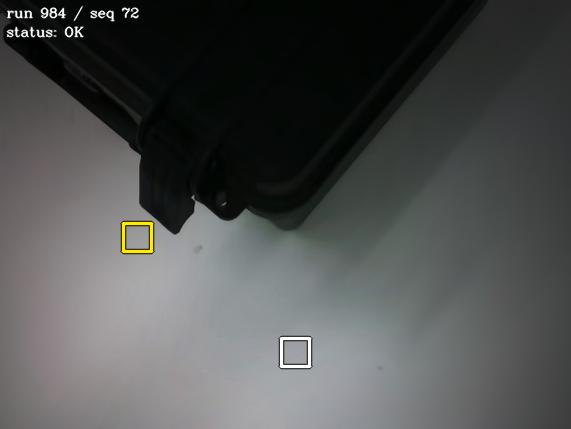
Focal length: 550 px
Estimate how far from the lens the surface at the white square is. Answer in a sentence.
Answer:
Judging by eye, the surface at the white square is 32 centimeters from the camera.
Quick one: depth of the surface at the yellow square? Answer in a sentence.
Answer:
The photo places the surface at the yellow square at a depth of 33 centimeters.
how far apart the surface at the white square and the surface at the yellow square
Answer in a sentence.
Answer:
The direct distance between the surface at the white square and the surface at the yellow square works out to 12 centimeters.
